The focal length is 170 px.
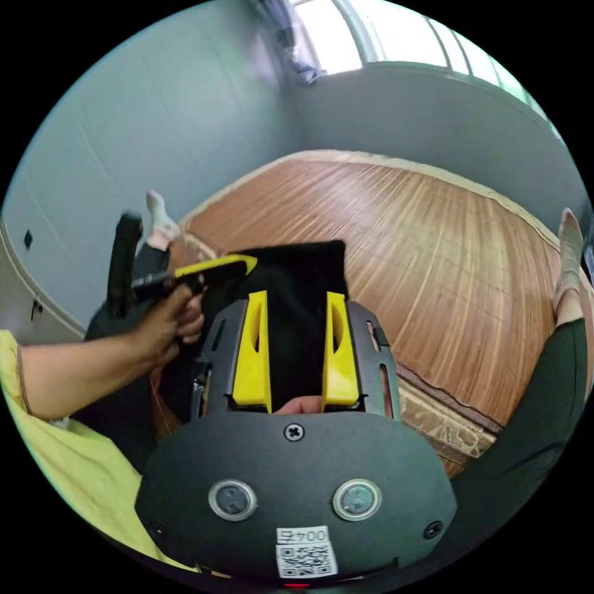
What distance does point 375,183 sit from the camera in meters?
0.373

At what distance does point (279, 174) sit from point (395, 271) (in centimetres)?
60.5

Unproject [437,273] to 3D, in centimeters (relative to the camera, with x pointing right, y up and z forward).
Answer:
(20.1, 4.0, 19.9)

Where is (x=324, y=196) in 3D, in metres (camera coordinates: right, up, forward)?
(0.065, 0.262, 0.383)

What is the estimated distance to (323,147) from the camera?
43.47 inches

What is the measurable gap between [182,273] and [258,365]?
0.167m

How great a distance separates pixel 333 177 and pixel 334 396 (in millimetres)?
577

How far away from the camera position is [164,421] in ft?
0.620

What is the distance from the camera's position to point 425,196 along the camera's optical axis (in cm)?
30.2

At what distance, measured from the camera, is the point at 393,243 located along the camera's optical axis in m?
0.249

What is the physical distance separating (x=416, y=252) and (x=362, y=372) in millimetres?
249

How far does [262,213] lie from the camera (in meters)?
0.411

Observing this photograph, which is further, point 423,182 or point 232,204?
point 232,204

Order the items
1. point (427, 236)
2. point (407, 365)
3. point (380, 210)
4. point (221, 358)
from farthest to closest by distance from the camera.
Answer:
1. point (380, 210)
2. point (427, 236)
3. point (407, 365)
4. point (221, 358)

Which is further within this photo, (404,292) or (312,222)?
(312,222)

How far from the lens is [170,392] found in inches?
7.33

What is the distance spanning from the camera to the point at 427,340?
0.161 metres

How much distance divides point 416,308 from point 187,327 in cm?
29.2

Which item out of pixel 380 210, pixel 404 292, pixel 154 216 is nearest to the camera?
pixel 404 292

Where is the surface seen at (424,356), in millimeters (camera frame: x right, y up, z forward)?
(138, -61, 153)

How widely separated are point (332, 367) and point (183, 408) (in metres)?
0.224

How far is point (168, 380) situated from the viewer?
0.652ft

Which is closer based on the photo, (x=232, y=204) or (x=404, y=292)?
(x=404, y=292)
